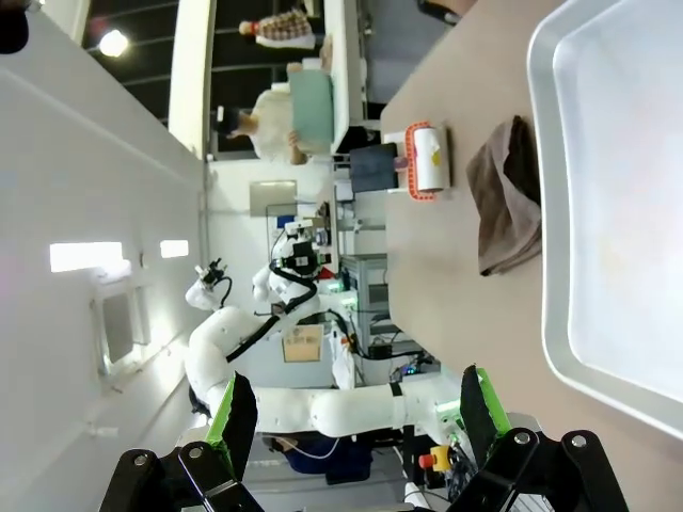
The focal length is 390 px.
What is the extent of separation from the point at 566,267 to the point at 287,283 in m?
0.830

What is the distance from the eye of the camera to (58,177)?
6.590 feet

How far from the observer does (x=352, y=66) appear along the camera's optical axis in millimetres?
1736

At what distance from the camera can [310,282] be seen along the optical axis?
42.39 inches

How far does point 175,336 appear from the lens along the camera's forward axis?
4065mm

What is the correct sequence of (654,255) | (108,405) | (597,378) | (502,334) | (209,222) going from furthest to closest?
(209,222) > (108,405) > (502,334) > (597,378) > (654,255)

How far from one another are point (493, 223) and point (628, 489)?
1.143 ft

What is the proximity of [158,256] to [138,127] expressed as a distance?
4.375ft

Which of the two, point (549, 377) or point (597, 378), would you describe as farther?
point (549, 377)

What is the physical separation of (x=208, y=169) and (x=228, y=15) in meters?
2.414

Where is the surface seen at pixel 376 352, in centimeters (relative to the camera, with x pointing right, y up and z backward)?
(20.9, -54.1, -234.5)

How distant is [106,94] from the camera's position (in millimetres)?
2569

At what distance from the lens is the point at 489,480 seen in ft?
0.246

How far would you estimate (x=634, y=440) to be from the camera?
9.74 inches

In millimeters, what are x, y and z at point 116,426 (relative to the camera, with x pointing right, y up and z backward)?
(-1725, -1242, -2464)

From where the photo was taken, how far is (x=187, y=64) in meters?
4.735

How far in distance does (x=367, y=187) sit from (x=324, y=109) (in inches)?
54.43

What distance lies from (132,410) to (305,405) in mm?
2710

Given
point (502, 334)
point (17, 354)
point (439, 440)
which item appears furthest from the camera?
point (17, 354)

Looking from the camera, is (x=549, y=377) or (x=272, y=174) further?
(x=272, y=174)

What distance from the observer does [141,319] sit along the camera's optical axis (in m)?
3.225

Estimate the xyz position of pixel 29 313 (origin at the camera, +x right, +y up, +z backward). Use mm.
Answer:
(-1750, -274, -1672)
